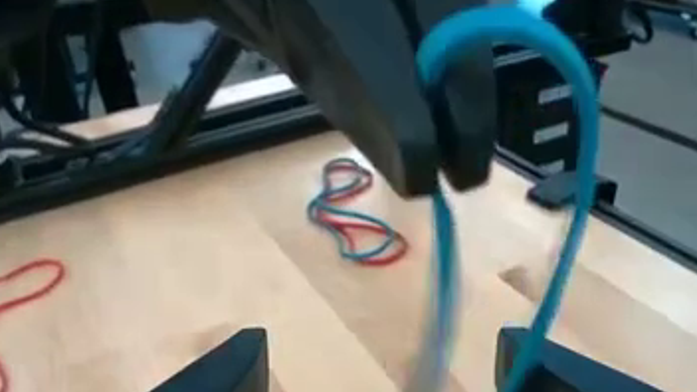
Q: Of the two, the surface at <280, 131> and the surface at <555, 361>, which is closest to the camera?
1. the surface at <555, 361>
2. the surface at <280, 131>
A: 1.
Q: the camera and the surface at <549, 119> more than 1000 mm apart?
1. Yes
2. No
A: 2.
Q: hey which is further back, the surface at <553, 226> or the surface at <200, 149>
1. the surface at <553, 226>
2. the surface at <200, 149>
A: 2.
